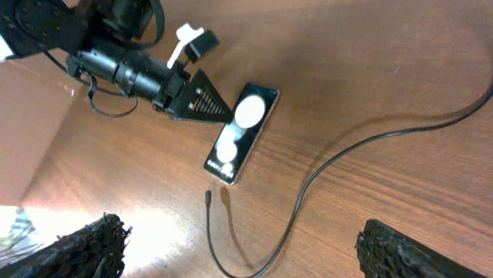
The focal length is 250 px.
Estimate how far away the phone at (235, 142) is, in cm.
39.7
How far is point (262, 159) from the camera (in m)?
0.37
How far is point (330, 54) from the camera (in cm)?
37.2
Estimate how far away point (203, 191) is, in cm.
40.4
